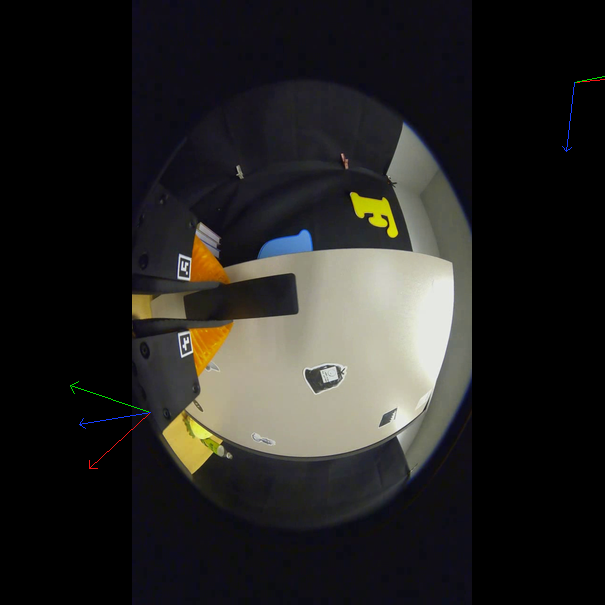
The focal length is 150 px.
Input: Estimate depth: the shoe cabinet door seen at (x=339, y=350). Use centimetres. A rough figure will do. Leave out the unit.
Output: 15
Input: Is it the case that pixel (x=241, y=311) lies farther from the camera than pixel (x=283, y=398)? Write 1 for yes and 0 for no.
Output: 0
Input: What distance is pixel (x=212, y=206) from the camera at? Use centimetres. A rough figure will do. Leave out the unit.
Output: 65
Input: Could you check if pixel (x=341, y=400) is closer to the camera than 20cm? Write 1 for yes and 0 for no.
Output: 1
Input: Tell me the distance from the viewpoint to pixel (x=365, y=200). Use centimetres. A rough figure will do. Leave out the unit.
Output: 60
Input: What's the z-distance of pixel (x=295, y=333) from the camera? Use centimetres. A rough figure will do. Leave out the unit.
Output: 15
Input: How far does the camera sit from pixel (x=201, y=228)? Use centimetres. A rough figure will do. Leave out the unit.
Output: 33
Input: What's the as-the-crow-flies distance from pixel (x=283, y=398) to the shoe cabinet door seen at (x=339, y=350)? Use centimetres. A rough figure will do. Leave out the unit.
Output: 9
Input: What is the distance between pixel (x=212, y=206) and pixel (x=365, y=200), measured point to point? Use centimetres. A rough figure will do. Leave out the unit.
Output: 101
